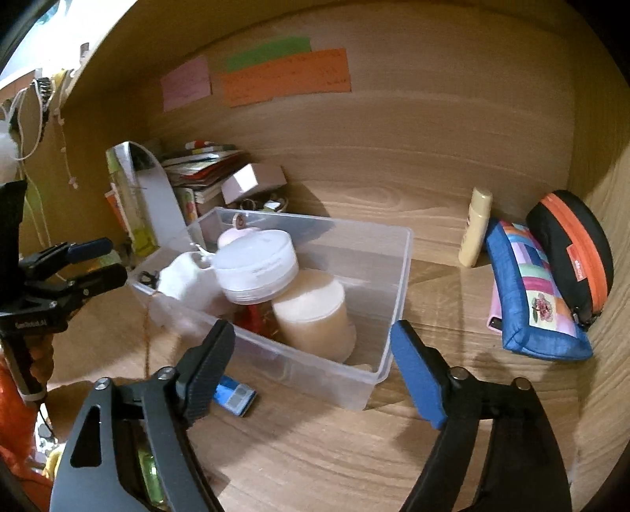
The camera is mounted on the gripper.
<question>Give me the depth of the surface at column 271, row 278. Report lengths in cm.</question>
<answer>Around 16.7 centimeters.</answer>
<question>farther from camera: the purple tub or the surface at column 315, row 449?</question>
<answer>I can't spot any purple tub.</answer>
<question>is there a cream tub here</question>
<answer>yes</answer>
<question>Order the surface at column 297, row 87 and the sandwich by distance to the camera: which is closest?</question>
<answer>There isn't a sandwich in this view.</answer>
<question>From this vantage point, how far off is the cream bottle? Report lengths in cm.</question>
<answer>Somewhere near 23.6 centimeters.</answer>
